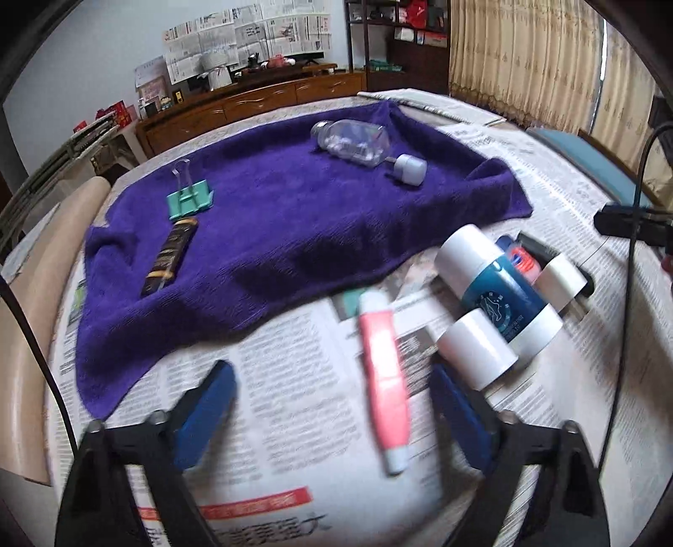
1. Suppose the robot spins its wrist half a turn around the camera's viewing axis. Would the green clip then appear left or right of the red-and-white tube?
right
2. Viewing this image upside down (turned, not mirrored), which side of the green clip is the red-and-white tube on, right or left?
left
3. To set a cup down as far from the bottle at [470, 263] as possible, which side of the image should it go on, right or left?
left
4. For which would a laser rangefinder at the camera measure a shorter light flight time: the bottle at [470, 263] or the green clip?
the bottle
